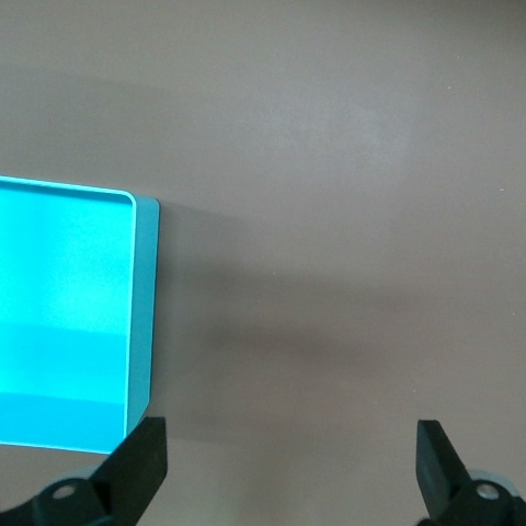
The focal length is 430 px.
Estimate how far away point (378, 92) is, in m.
0.552
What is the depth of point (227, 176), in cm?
56.7
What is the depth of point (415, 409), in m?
0.628
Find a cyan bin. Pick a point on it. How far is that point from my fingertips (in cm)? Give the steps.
Where the fingertips would meet: pixel (293, 428), depth ≈ 16.4 cm
Cyan bin: pixel (61, 254), depth ≈ 57.7 cm
Ahead = object depth − fingertip depth = 57.7 − 16.4 = 41.3 cm
Right of the fingertips ≈ -34.3 cm
Down from the fingertips ≈ -8.0 cm
Straight-line distance = √(ahead² + right² + down²) = √(41.3² + (-34.3)² + (-8.0)²) = 54.3 cm
